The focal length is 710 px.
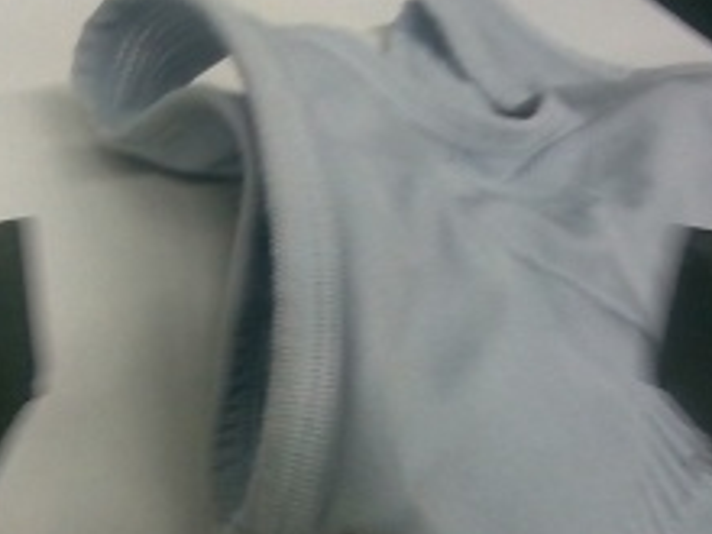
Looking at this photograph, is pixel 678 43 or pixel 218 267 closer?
pixel 218 267

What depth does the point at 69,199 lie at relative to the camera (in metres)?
0.211

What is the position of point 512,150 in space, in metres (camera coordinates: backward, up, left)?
(-0.264, 0.043, -0.057)

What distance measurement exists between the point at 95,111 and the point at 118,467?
0.111 meters

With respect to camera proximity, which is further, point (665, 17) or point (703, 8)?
point (703, 8)

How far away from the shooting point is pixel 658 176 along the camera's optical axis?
25.1cm

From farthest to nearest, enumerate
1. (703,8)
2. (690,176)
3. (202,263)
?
(703,8), (690,176), (202,263)

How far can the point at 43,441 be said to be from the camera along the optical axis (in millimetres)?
165

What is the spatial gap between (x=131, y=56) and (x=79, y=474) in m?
0.128

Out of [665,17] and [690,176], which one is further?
[665,17]

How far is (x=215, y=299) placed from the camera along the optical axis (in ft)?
0.683

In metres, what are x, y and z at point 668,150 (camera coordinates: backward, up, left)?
(-0.257, 0.041, -0.109)

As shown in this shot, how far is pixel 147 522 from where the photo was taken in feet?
0.535

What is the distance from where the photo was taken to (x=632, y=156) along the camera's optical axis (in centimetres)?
25.7

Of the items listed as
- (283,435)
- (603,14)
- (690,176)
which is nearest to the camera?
(283,435)

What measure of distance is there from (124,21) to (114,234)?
0.217 ft

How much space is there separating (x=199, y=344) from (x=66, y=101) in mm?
107

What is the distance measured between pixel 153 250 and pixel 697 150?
193 mm

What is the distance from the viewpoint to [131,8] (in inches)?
8.05

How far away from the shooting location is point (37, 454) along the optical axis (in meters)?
0.163

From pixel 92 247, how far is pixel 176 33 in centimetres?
7.1

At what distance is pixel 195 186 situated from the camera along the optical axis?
233 mm

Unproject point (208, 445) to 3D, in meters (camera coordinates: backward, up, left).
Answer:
(-0.179, -0.046, 0.038)
